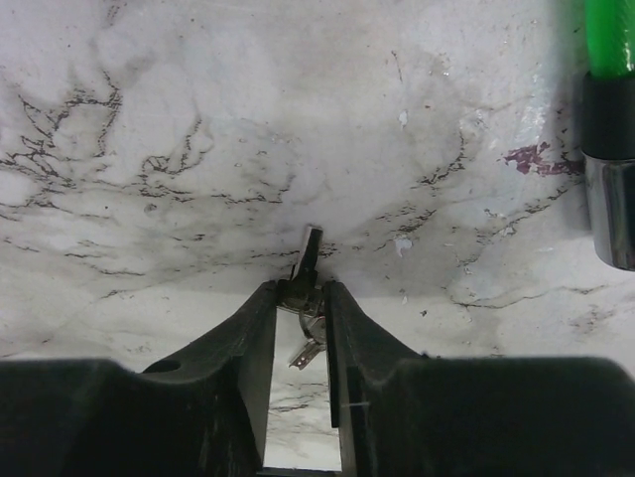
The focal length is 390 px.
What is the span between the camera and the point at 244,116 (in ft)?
0.370

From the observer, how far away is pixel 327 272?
0.478 ft

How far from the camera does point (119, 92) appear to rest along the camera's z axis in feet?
0.362

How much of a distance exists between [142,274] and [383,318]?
0.097 meters

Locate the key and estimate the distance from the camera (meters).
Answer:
(311, 250), 0.139 meters

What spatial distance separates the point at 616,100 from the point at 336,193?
0.076 m

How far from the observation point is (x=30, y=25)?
101 mm

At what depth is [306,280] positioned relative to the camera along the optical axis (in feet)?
0.476

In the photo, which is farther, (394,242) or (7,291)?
(7,291)

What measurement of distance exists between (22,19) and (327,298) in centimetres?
11.8

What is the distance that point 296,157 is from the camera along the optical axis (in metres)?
0.119

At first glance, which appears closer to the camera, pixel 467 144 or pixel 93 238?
pixel 467 144

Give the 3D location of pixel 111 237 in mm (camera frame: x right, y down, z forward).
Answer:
(-76, -2, 141)

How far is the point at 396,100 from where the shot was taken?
108mm

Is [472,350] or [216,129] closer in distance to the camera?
[216,129]

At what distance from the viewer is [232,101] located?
0.110 metres

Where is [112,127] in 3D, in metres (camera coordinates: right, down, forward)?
(-0.063, -0.034, 0.116)
